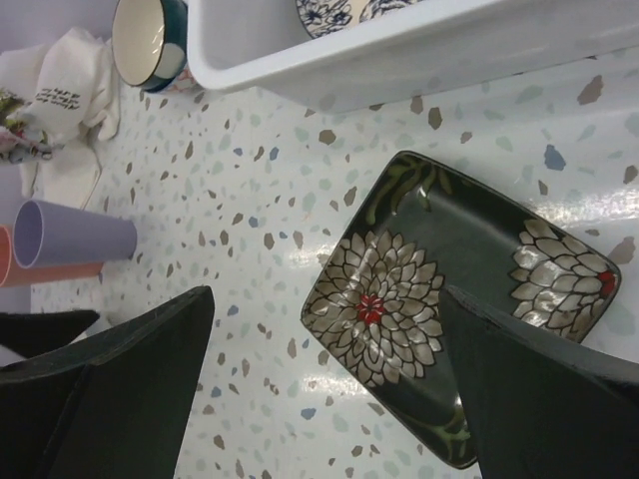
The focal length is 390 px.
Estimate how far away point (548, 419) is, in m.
0.075
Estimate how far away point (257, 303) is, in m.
0.443
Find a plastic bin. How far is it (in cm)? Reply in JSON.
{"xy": [435, 45], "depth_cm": 24.4}
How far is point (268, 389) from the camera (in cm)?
42.8
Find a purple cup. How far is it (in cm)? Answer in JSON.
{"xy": [54, 235], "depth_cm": 46.5}
